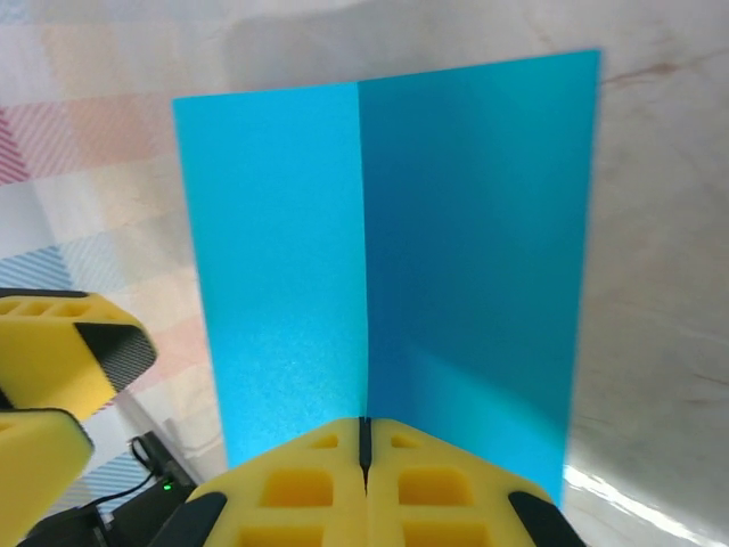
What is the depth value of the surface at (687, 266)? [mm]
63
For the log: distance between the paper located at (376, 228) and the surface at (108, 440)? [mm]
768
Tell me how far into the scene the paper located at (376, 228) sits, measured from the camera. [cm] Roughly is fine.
9
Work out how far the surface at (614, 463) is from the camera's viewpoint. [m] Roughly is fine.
0.08
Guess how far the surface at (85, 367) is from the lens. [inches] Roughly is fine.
6
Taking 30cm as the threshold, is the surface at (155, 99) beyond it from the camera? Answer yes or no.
No.
